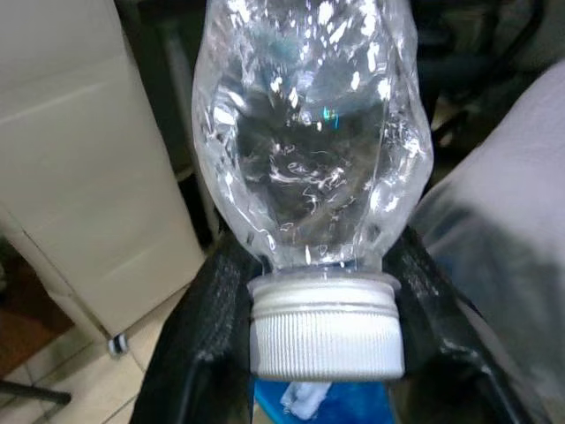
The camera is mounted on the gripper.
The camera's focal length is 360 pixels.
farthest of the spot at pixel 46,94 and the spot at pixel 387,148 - the spot at pixel 46,94
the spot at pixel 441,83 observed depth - 85.9 cm
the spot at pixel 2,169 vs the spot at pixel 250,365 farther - the spot at pixel 2,169
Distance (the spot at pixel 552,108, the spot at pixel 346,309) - 70.4 cm
